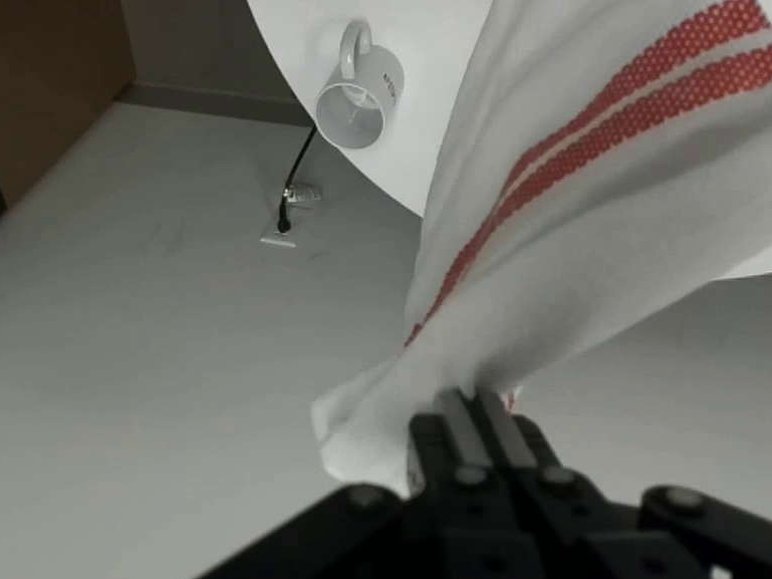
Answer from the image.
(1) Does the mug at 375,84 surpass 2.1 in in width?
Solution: yes
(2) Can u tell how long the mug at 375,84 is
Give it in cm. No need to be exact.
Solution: 12
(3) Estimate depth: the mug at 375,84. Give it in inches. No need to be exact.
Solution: 31
